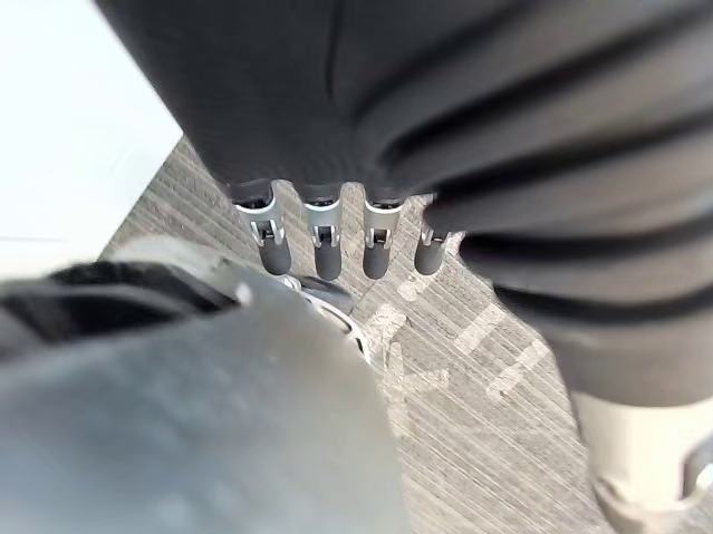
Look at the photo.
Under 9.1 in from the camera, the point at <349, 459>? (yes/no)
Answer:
Yes.
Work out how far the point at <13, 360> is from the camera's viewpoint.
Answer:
Around 70 mm.
